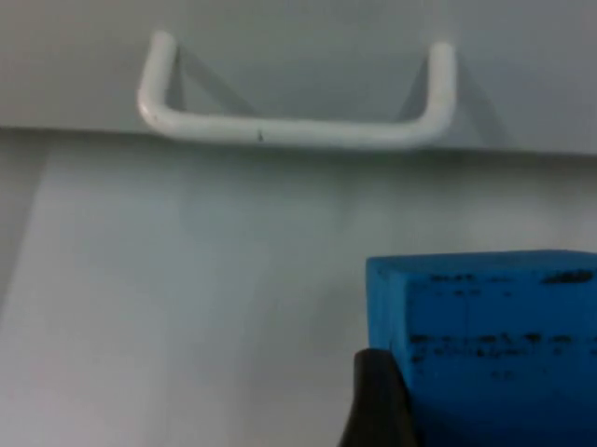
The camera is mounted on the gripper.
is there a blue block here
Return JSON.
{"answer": true}
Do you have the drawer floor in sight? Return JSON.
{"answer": true}
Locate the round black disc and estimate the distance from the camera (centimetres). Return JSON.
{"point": null, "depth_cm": null}
